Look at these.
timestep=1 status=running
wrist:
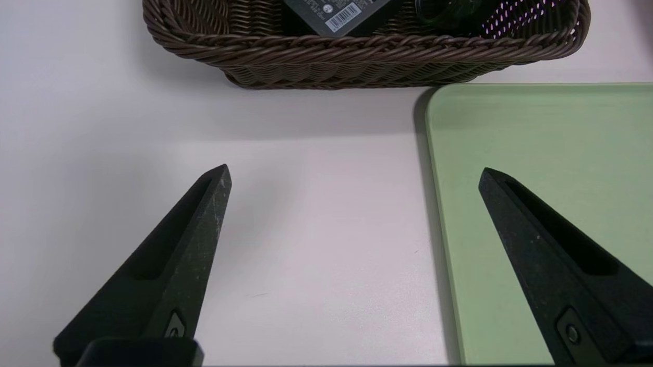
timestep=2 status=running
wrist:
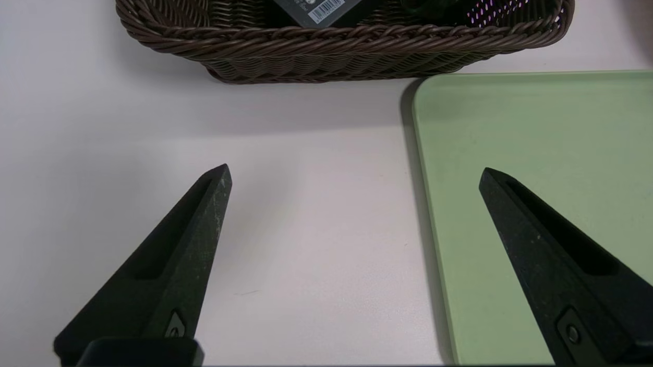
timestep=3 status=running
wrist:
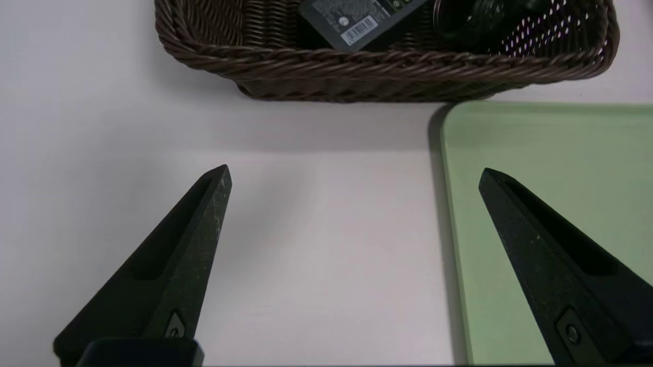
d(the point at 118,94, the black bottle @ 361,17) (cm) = 21.7
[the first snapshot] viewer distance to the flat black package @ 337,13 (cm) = 27.5
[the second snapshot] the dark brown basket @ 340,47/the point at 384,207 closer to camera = dark brown basket @ 340,47
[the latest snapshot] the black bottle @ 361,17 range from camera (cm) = 27.2
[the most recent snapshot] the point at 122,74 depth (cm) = 29.7
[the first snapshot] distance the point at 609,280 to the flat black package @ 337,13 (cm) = 26.4
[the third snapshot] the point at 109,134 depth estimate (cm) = 27.9
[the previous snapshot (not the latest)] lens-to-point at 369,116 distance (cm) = 30.5
